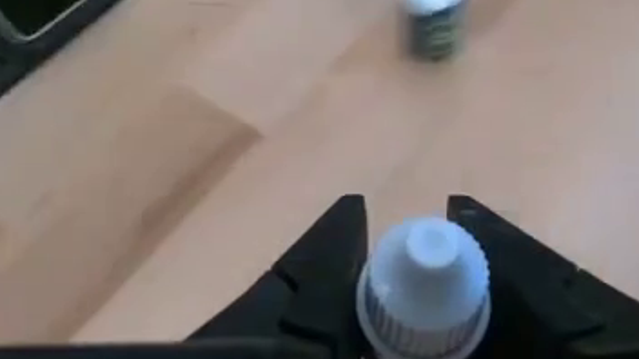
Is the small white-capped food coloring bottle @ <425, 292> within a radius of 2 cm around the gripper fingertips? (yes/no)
no
